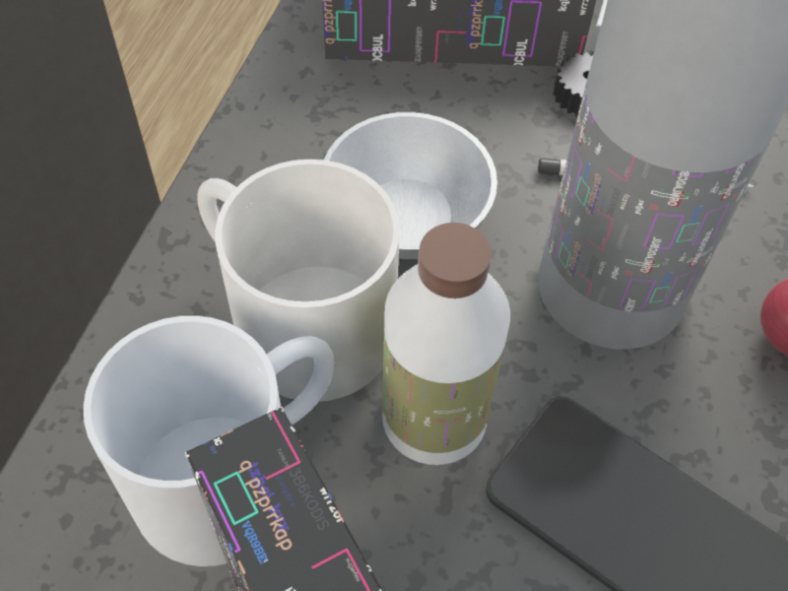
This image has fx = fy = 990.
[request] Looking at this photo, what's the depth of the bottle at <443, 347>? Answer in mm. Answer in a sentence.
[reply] The camera depth at the bottle at <443, 347> is 427 mm.
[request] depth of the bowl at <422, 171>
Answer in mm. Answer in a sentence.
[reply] Seen from the camera, the bowl at <422, 171> lies at a depth of 621 mm.
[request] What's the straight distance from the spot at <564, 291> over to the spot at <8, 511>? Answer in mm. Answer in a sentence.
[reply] The distance separating the spot at <564, 291> and the spot at <8, 511> is roughly 315 mm.
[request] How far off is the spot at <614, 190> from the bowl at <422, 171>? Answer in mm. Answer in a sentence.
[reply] The real-world distance between the bowl at <422, 171> and the spot at <614, 190> is approximately 184 mm.
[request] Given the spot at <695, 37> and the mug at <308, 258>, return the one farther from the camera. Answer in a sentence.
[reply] Of the two, the spot at <695, 37> and the mug at <308, 258>, the farther is the mug at <308, 258>.
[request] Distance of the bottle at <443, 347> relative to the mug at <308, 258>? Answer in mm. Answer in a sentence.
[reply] Going straight from the mug at <308, 258> to the bottle at <443, 347> covers 171 mm.
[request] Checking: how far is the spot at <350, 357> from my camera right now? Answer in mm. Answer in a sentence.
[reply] The z-distance from the camera to the spot at <350, 357> is 509 mm.
